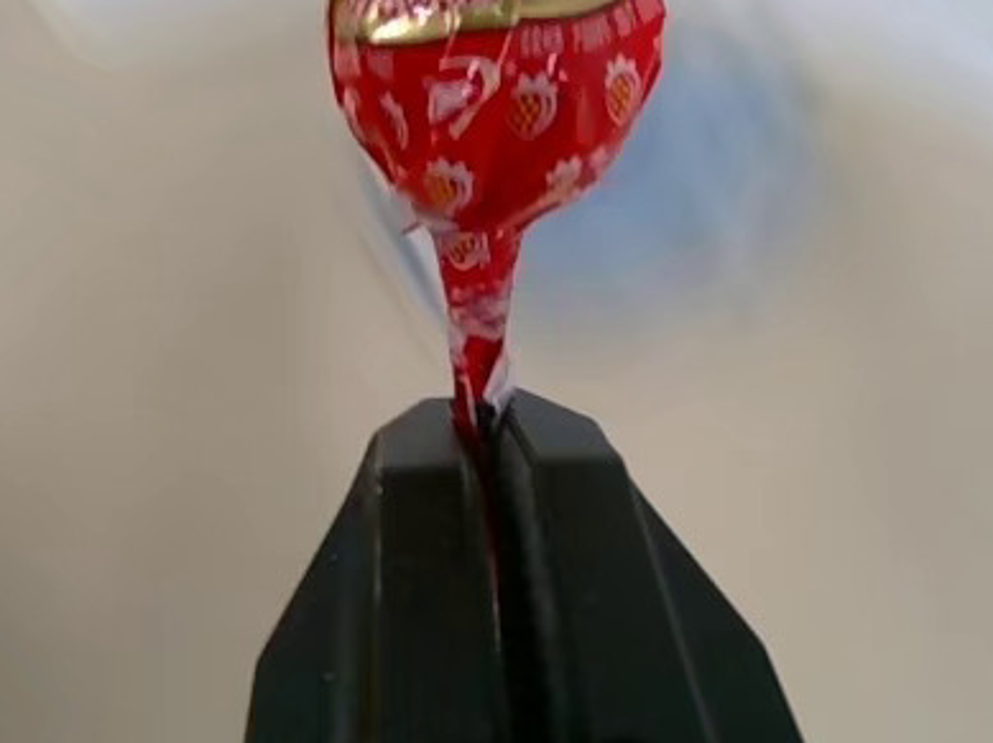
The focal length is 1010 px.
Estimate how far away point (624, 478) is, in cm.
7.8
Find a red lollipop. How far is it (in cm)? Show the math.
Location: (493, 11)
Edge pixels: (333, 76), (580, 192)
Apparent size = √((580 − 333)² + (192 − 76)²) = 273 px
Actual size ≈ 2.3 cm
Depth = focal length × actual size ÷ apparent size = 1010 × 2.3 ÷ 273 = 8.5 cm
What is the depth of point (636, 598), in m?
0.07
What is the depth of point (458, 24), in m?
0.08
